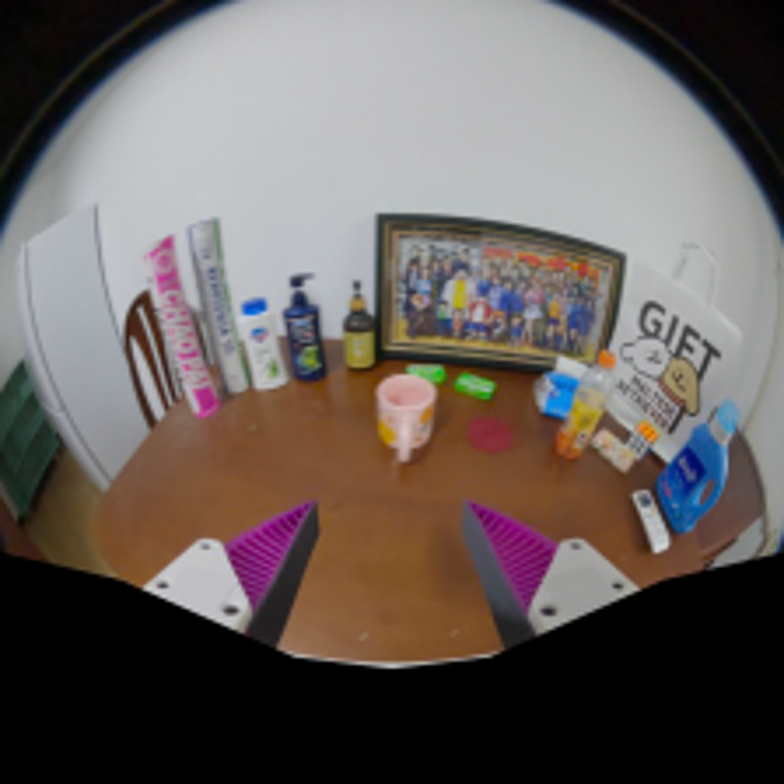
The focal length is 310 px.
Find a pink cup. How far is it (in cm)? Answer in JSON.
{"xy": [407, 418], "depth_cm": 47.4}
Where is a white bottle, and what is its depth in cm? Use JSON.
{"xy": [260, 348], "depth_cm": 60.0}
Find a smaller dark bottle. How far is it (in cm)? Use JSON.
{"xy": [358, 334], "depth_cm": 65.4}
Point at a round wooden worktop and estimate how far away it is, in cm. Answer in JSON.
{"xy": [351, 526], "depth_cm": 40.1}
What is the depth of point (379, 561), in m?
0.357
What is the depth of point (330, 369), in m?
0.732
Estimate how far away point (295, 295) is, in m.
0.580
